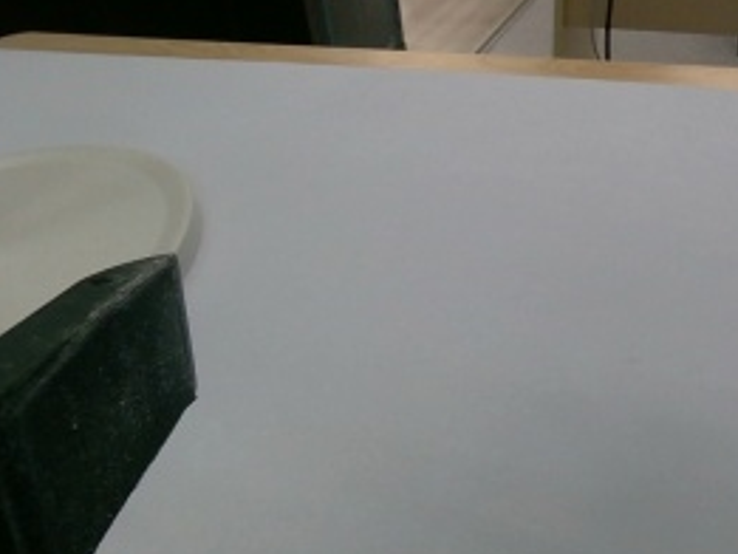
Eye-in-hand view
1. How far does the camera sit from the surface at (629, 12)?
54.0 inches.
2. Are the camera and the surface at (94, 122) separated by more than 40 inches?
No.
3. How far away from the viewer does the surface at (558, 52) sit?
59.8 inches.
4. What's the distance to the surface at (422, 24) from the camera position?
103.8 inches.
5. Is the surface at (589, 394) less than 4.2 inches from the camera?
No.
6. Depth to the surface at (125, 69), please.
19.7 inches.
